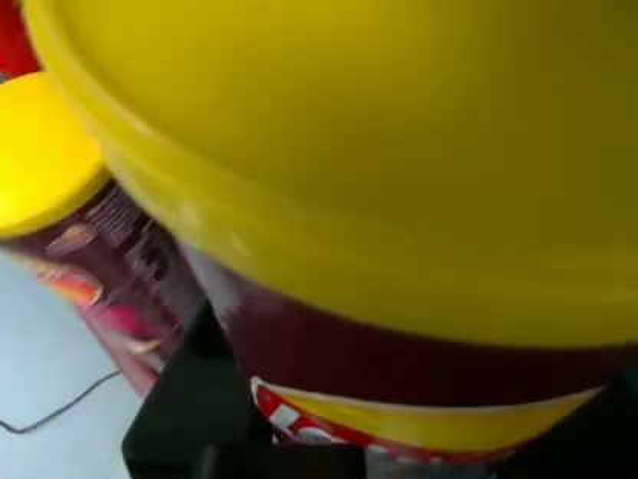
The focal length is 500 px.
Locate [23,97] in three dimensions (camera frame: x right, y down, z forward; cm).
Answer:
(-10.2, -4.9, 17.6)

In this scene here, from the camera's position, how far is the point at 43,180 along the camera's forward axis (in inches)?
6.18

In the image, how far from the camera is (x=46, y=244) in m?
0.162

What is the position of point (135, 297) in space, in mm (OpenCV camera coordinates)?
(-69, 22, 192)

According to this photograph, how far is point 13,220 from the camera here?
0.152m

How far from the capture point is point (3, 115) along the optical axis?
0.173m

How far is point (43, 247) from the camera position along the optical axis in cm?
16.2

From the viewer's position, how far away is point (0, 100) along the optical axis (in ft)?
0.578

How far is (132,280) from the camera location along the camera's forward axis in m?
0.186

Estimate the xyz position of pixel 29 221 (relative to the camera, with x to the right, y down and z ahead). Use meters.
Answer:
(-0.086, -0.005, 0.153)

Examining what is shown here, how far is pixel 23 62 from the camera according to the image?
40.3cm

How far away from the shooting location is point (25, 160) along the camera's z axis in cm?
16.2
